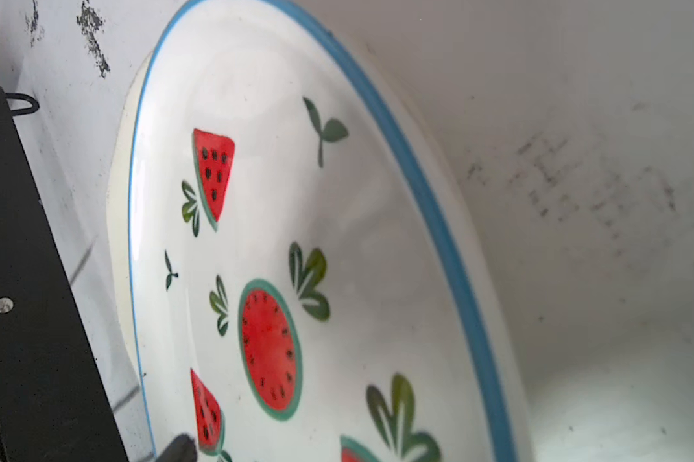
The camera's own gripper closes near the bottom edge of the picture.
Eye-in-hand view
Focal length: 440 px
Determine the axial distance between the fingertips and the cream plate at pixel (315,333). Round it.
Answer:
Still 5 cm.
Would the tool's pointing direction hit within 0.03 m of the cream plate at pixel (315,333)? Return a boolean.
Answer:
true
